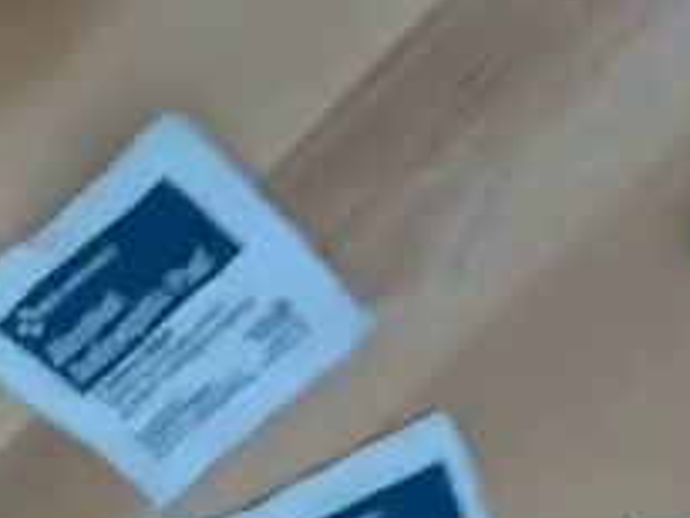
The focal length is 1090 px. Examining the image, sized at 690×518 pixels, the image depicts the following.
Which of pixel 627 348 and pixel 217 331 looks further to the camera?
pixel 627 348

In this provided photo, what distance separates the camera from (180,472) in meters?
0.182

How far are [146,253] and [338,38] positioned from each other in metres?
0.043

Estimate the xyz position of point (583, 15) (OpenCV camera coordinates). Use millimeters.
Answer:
(36, -37, 172)

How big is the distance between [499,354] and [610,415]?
0.092ft

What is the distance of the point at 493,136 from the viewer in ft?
0.575

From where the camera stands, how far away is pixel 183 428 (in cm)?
17.9

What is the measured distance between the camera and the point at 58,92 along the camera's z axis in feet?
0.510

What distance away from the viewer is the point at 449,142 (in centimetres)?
17.4

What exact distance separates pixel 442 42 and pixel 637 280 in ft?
0.187

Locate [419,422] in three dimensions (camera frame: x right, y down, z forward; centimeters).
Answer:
(1.3, 2.9, 19.1)

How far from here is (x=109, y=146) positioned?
160 mm

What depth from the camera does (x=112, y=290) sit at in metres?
0.167

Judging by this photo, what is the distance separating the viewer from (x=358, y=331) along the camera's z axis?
0.594 ft

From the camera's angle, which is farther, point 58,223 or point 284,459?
point 284,459

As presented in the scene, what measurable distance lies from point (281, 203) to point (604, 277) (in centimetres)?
6.0

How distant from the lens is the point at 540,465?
0.203 m

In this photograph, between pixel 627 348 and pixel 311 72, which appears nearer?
pixel 311 72

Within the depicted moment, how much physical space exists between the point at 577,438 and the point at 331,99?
81 millimetres

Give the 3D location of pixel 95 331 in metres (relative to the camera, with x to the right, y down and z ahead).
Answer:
(-0.039, 0.011, 0.168)

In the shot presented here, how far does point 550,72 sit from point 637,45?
0.015 metres
